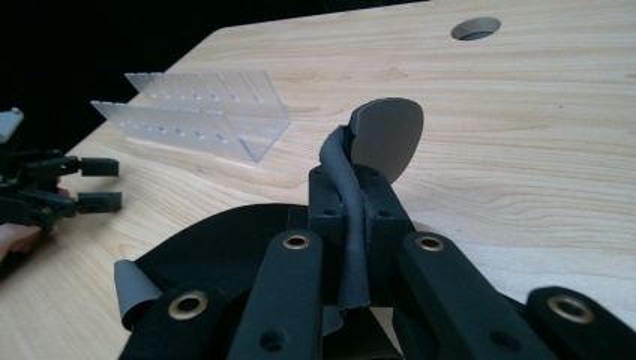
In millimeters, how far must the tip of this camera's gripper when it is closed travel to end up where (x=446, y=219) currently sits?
131

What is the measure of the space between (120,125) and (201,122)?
0.769ft

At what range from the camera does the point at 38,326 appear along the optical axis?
0.286 m

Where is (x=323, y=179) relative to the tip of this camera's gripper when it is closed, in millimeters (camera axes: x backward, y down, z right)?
(-4, -7, -7)

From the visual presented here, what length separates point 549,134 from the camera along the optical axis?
23.0 centimetres

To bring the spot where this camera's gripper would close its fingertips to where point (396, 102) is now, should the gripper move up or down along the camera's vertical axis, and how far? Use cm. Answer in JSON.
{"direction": "up", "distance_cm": 3.8}

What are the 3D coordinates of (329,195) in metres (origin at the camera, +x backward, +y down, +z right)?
(-0.096, 0.005, 0.003)

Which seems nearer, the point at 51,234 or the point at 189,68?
the point at 51,234

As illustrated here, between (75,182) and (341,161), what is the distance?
48.7 cm

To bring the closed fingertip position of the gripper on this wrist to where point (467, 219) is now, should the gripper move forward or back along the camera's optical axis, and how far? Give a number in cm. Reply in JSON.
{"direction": "forward", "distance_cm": 9.9}

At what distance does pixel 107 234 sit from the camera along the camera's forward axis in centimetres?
34.4

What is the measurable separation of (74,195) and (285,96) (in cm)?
30.9

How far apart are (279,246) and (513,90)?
27.6 centimetres

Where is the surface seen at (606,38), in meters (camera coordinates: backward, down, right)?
(-0.274, -0.120, 0.244)

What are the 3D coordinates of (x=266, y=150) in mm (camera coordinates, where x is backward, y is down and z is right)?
(-338, -30, -53)

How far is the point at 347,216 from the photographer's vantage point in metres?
0.092

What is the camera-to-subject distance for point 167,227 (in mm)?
316

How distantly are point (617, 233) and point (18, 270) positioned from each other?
1.733ft

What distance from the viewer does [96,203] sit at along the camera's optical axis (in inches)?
13.49

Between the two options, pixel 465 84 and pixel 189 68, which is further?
pixel 189 68

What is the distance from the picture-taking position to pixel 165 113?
357mm

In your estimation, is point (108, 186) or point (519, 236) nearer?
point (519, 236)

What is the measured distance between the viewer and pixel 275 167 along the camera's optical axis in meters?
0.316

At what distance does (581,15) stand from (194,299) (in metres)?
0.407

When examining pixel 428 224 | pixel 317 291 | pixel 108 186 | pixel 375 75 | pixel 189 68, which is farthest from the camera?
pixel 189 68

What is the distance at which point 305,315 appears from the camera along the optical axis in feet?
0.182

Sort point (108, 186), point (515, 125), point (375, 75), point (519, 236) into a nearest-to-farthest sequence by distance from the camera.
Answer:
1. point (519, 236)
2. point (515, 125)
3. point (375, 75)
4. point (108, 186)
